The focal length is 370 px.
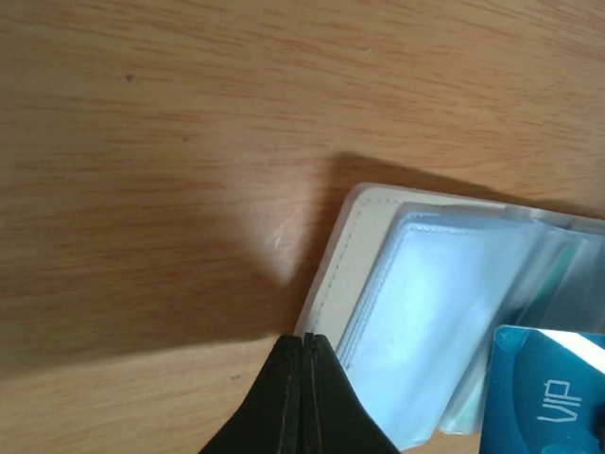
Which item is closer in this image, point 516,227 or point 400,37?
point 400,37

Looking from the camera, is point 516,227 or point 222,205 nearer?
point 222,205

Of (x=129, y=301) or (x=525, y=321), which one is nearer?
(x=129, y=301)

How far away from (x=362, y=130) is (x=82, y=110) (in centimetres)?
5.6

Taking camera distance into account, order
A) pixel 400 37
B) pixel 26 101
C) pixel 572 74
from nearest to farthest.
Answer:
pixel 26 101
pixel 400 37
pixel 572 74

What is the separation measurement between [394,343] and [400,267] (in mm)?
29

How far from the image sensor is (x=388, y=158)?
9.1 centimetres

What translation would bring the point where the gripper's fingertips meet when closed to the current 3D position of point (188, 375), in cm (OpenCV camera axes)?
(-3.0, 0.6, 0.1)

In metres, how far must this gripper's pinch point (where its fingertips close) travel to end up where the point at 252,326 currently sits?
0.015

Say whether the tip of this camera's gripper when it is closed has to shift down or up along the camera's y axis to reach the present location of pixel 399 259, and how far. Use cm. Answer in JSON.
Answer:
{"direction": "up", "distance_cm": 2.4}

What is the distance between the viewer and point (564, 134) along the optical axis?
0.378ft

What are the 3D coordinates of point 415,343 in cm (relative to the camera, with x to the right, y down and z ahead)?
(3.8, 3.9, 12.2)

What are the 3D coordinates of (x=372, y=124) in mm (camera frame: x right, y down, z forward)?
(17, -23, 85)

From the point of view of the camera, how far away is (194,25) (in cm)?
6.2

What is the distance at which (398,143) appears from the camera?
0.297 feet

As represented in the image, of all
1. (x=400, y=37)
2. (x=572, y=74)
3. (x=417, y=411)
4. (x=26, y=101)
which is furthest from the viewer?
(x=417, y=411)

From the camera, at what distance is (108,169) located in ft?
0.219

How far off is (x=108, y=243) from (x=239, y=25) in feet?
0.158

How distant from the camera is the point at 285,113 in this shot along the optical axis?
0.248ft

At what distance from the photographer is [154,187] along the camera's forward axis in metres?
0.071

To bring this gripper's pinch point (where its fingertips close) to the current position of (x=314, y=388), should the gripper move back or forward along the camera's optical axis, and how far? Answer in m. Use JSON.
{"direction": "back", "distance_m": 0.028}

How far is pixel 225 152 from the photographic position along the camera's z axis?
0.074 metres

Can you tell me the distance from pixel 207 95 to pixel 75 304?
5.0cm

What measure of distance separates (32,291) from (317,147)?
64 mm

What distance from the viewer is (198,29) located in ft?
0.206

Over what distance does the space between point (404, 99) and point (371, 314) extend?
0.195 feet

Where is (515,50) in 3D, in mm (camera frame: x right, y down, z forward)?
(55, -44, 92)
